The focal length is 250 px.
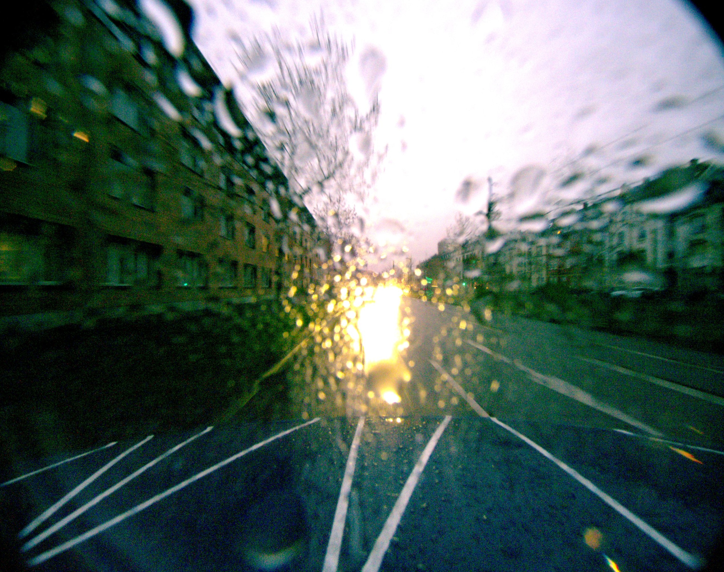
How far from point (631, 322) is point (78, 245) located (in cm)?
2027

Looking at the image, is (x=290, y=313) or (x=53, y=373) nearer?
(x=53, y=373)

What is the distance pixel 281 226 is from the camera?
31.0ft

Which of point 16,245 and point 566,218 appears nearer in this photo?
point 16,245

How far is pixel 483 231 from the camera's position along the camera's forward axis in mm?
21542

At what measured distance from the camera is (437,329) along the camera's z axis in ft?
31.9

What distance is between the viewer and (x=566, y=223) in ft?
179

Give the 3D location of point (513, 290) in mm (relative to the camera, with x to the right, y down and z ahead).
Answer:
(40275, 481, 68298)

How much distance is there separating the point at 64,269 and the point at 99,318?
6.41 ft

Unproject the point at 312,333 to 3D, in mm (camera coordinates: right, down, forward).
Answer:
(-1804, 1571, 9009)

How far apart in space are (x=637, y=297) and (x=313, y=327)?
3781cm

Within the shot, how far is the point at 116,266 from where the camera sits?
10553mm

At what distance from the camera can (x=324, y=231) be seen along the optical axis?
22.3 meters

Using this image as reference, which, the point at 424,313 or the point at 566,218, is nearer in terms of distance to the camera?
the point at 424,313

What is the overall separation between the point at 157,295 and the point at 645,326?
1969 centimetres

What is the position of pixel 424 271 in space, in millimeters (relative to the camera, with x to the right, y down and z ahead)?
(8555, -2420, 35608)

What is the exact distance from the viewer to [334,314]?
47.3 ft

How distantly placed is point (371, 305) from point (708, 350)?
18539mm

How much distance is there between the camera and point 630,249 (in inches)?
1513

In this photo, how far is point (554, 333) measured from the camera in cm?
864

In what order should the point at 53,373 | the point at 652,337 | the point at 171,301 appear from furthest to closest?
the point at 171,301 → the point at 652,337 → the point at 53,373

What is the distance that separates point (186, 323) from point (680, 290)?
27.8m

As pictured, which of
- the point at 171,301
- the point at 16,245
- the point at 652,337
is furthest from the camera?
the point at 171,301
